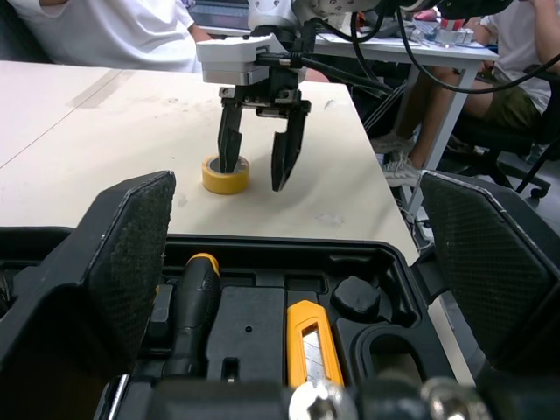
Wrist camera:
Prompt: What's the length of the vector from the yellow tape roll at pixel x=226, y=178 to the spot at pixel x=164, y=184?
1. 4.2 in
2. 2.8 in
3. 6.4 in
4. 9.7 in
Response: 4. 9.7 in

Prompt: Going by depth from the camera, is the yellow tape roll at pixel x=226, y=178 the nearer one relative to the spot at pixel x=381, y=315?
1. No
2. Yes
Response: 1. No

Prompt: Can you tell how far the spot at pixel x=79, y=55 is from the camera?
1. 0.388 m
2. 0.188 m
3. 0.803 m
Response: 3. 0.803 m

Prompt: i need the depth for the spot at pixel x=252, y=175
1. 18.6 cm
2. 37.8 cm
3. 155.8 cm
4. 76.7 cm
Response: 2. 37.8 cm

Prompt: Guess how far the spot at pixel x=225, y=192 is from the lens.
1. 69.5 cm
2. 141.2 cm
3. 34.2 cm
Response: 3. 34.2 cm

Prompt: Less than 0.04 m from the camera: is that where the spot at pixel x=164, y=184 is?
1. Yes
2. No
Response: 2. No

